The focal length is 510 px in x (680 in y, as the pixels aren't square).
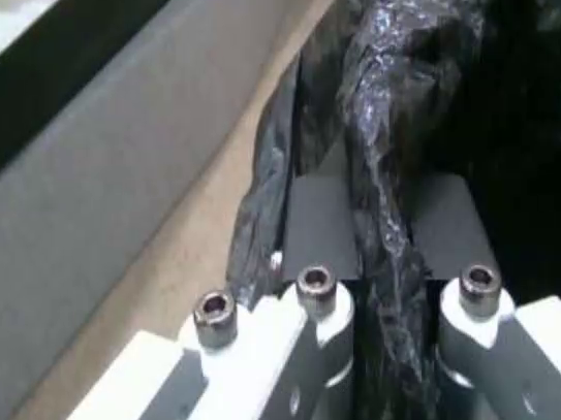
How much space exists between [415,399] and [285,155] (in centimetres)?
7.3

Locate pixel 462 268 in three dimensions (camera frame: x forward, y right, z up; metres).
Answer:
(0.098, 0.036, -0.009)

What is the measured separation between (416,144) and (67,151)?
52.0 centimetres

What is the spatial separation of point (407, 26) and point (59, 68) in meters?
0.51

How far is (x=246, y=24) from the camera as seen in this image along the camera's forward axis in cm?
86.4

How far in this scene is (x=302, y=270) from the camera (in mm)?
99

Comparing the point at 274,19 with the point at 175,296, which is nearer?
the point at 175,296

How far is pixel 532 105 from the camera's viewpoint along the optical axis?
161mm

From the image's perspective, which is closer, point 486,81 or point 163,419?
point 163,419

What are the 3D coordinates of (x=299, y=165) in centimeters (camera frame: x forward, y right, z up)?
(15.0, 0.6, 1.0)

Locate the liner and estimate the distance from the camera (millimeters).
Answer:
(390, 194), 99 millimeters

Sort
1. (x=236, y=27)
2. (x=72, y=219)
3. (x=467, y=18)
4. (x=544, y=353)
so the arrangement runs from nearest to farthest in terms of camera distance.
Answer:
(x=544, y=353)
(x=467, y=18)
(x=72, y=219)
(x=236, y=27)

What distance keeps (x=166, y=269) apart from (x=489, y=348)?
59.7 cm

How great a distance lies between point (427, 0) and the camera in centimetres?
12.0

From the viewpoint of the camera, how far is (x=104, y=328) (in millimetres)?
614

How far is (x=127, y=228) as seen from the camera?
25.78 inches

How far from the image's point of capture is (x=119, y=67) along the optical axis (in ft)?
2.02

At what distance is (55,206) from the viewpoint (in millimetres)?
559
